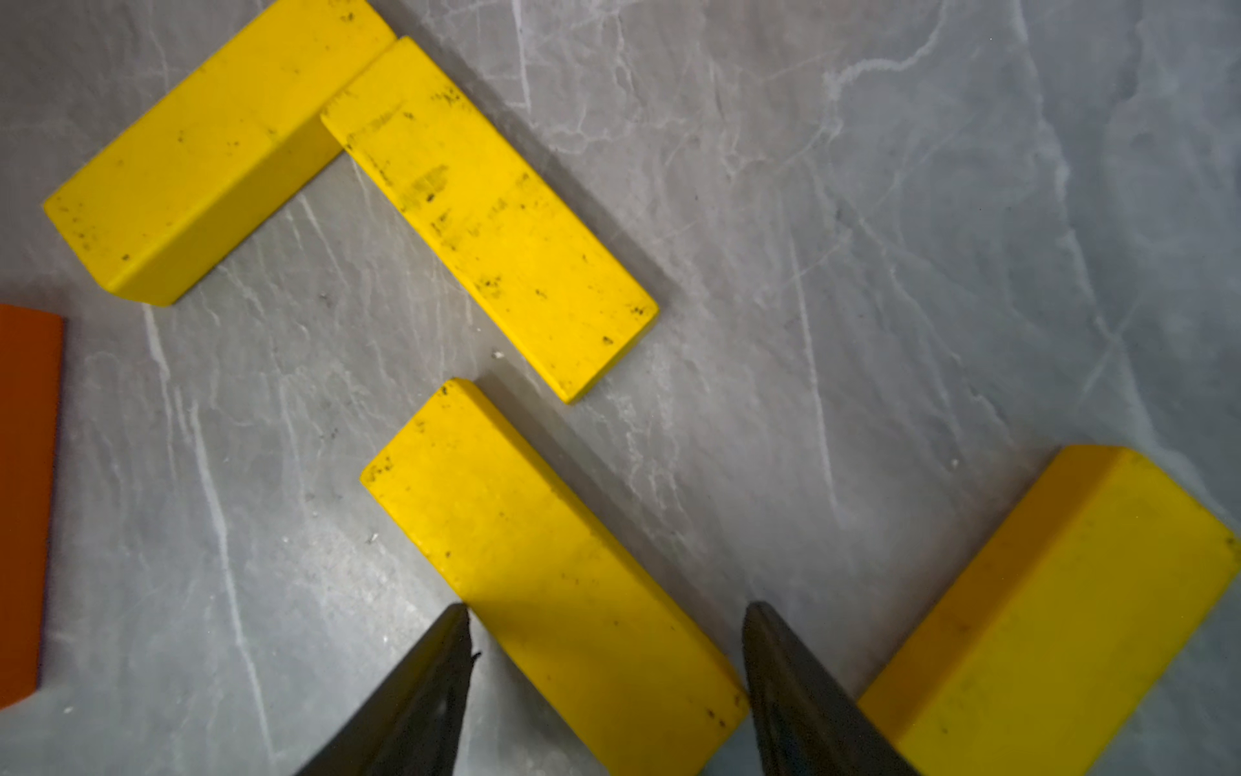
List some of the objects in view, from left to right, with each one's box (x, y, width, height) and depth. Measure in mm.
yellow rectangular block: [45, 0, 350, 305], 104 mm
yellow rectangular block: [323, 39, 335, 363], 98 mm
yellow rectangular block: [361, 380, 387, 396], 90 mm
yellow rectangular block: [860, 446, 381, 330], 88 mm

